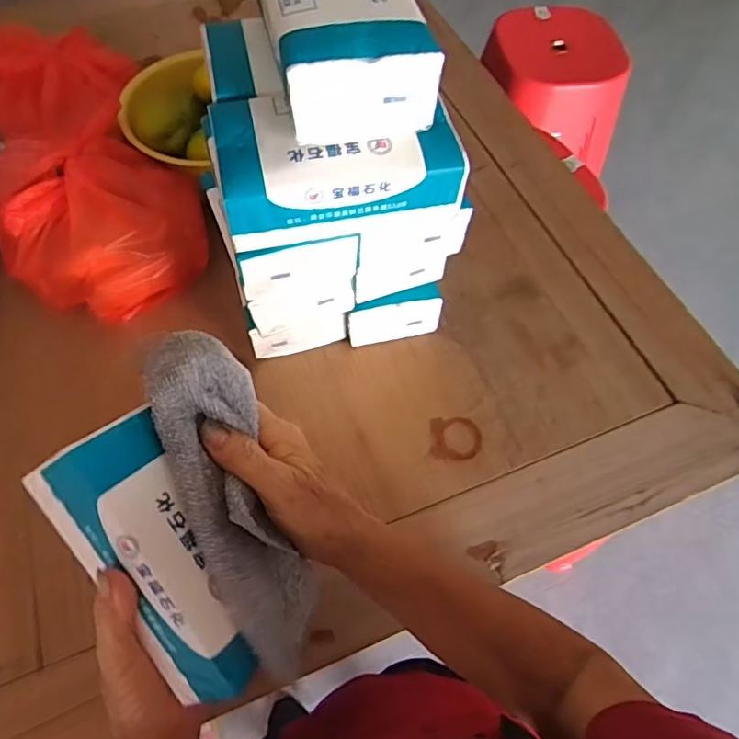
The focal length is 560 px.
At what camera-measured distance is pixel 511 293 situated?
59.2 centimetres

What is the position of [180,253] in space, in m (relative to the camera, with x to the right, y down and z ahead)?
(-0.186, -0.114, 0.551)

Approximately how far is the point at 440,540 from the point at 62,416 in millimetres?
364

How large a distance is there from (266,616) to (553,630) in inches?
7.50

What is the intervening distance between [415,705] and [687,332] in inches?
17.42

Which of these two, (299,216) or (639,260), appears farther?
(639,260)

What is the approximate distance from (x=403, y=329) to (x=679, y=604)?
1125mm

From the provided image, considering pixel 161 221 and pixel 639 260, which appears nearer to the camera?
pixel 161 221

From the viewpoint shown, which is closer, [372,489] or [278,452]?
[278,452]

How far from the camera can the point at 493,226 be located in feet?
2.058

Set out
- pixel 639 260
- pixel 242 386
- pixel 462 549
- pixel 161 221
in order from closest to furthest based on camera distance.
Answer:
pixel 242 386 < pixel 462 549 < pixel 161 221 < pixel 639 260

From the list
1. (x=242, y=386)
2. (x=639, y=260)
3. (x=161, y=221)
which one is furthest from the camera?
(x=639, y=260)

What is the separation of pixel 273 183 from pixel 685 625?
1380 mm

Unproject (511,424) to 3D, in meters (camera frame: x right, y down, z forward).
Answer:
(0.132, 0.051, 0.521)

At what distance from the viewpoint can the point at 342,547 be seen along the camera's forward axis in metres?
0.335

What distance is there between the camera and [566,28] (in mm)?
1219

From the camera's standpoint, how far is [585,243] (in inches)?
24.72

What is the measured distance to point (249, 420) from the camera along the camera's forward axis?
0.336 m

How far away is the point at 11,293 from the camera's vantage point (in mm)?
564

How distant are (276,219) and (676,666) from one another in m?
1.405

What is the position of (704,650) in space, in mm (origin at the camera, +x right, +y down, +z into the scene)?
(748, 627, 1249)

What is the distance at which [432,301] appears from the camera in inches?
20.64

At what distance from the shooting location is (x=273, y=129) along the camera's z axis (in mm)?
364
